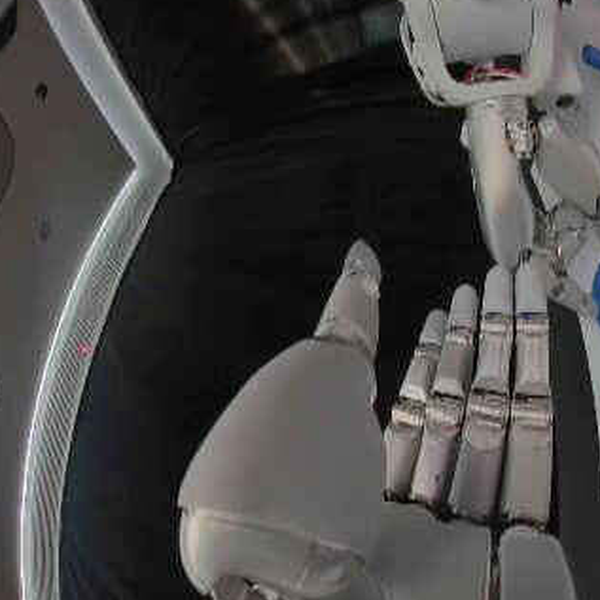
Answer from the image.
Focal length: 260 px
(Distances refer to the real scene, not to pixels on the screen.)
The point at column 201, row 108 lies at a distance from the point at column 212, row 385 of about 1618 mm.
The point at column 347, row 152 lies at a distance from the point at column 326, row 216 of about 403 mm.
The point at column 468, row 237 lies at a distance from the point at column 330, row 103 of about 1157 mm.
Of the point at column 326, row 216 and the point at column 201, row 108, the camera is closer to the point at column 326, row 216.
Of the point at column 468, row 237 and the point at column 330, row 103, nearest the camera position is the point at column 468, row 237.
